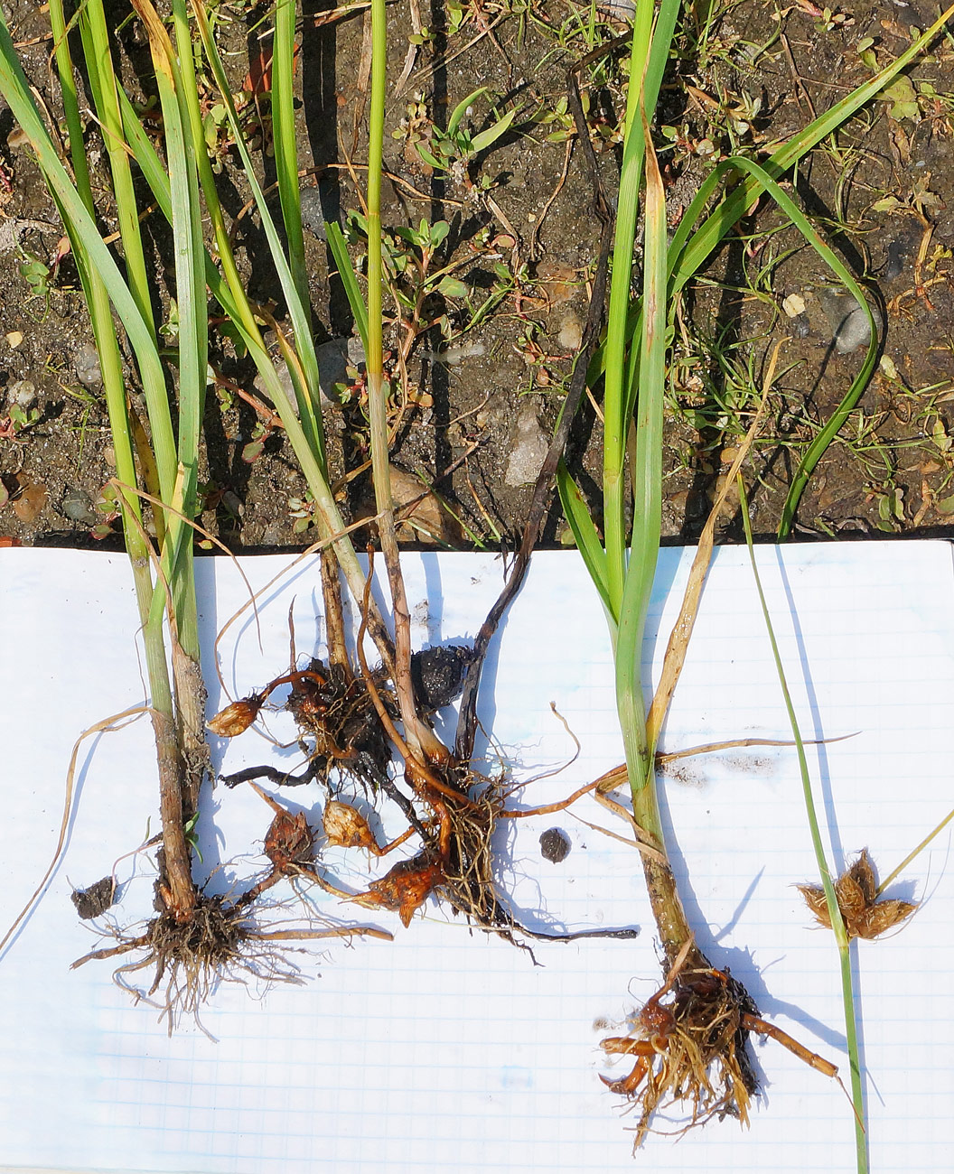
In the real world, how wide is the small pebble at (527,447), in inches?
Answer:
0.4 inches.
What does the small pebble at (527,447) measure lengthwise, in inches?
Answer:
0.9 inches.
